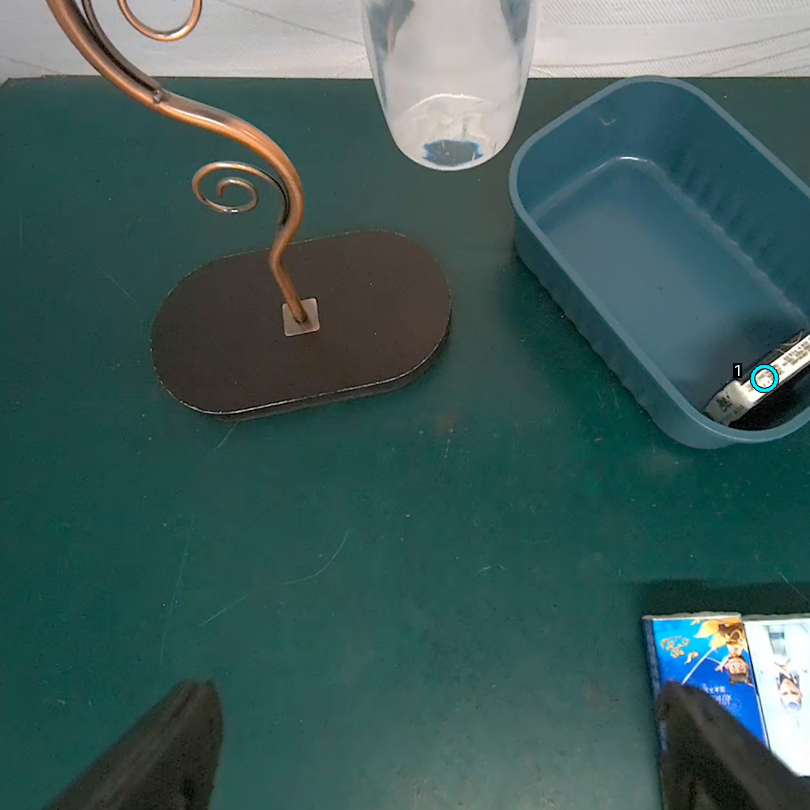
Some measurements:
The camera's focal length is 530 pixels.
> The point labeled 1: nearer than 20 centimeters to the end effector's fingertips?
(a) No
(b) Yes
a
